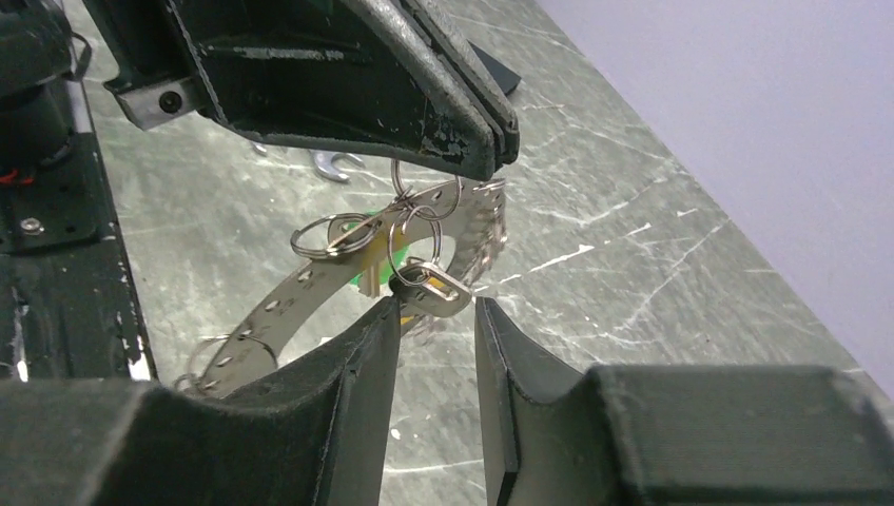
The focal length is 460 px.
Camera distance of the silver key near 442,295?
14.4 cm
